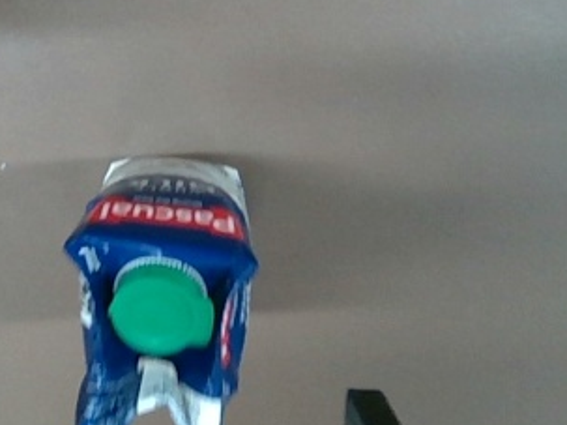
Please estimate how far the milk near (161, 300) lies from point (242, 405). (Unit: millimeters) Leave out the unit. 244
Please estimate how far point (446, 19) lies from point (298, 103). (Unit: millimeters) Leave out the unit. 97
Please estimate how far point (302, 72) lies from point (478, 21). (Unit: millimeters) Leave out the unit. 105
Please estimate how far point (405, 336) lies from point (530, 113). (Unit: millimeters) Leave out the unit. 154
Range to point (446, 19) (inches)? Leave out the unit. 16.8
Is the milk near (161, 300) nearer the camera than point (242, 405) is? Yep
